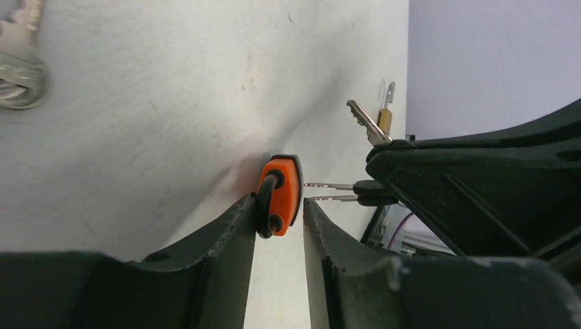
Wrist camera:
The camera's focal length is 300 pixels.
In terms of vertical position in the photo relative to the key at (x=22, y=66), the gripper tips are further down.
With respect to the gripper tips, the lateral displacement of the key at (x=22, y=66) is 2.9 inches left.
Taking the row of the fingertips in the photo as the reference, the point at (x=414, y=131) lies above it.
